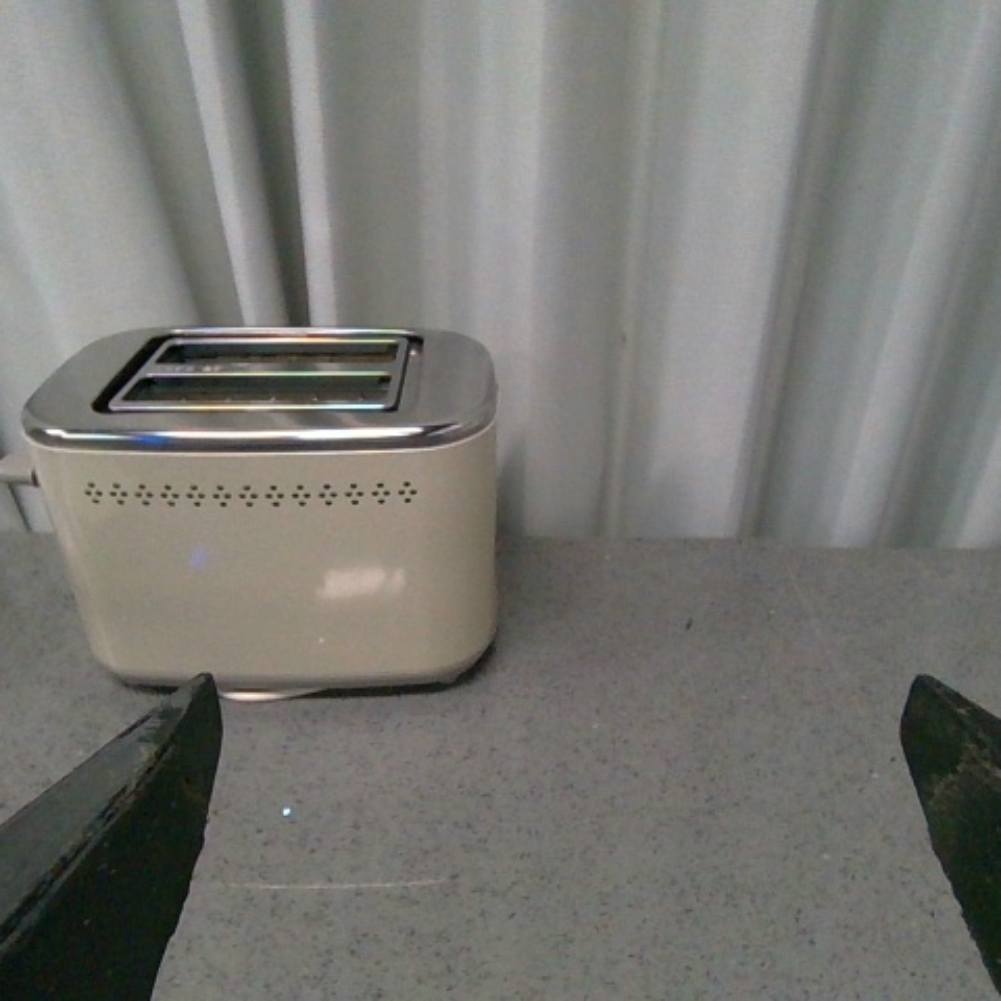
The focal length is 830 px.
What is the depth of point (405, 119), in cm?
55.8
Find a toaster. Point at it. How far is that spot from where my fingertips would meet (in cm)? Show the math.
Where the fingertips would meet: pixel (542, 697), depth ≈ 10.0 cm
Toaster: pixel (270, 499), depth ≈ 42.2 cm
Forward = object depth − fingertip depth = 42.2 − 10.0 = 32.2 cm
Right of the fingertips ≈ -11.3 cm
Down from the fingertips ≈ -2.8 cm
Straight-line distance = √(forward² + right² + down²) = √(32.2² + (-11.3)² + (-2.8)²) = 34.2 cm
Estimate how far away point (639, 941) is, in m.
0.371
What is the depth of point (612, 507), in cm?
70.6
